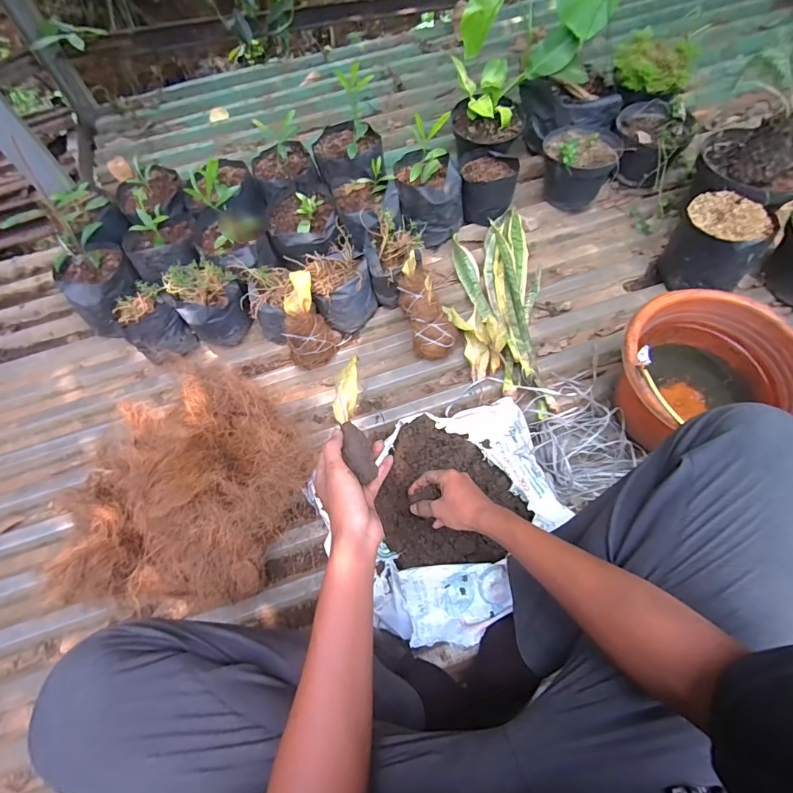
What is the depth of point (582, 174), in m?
0.988
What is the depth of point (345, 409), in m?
0.516
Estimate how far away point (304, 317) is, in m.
0.838
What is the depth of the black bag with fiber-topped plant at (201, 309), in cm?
93.4
